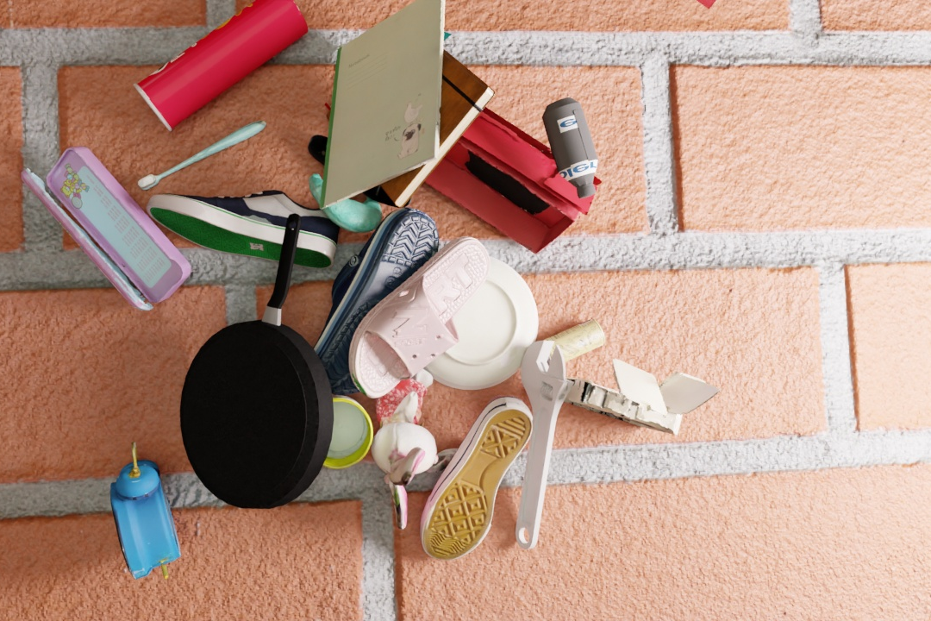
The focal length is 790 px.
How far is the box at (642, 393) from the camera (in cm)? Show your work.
Edges: (565, 401), (719, 389)
Actual span across the view ≈ 19.1 cm
Apparent span = √((719 - 565)² + (401 - 389)²) = 154 px
Distance = focal length · actual span / apparent span = 790 · 19.1 / 154 = 98.0 cm
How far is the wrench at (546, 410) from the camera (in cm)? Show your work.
Edges: (543, 340), (536, 542)
Actual span across the view ≈ 26.1 cm
Apparent span = √((543 - 536)² + (542 - 340)²) = 202 px
Distance = focal length · actual span / apparent span = 790 · 26.1 / 202 = 102.1 cm
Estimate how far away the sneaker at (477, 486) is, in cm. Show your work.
Edges: (510, 396), (439, 559)
Actual span across the view ≈ 22.5 cm
Apparent span = √((510 - 439)² + (559 - 396)²) = 178 px
Distance = focal length · actual span / apparent span = 790 · 22.5 / 178 = 99.9 cm
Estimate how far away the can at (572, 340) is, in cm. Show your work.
Edges: (558, 348), (602, 329)
Actual span across the view ≈ 6.3 cm
Apparent span = √((602 - 558)² + (348 - 329)²) = 48 px
Distance = focal length · actual span / apparent span = 790 · 6.3 / 48 = 103.7 cm
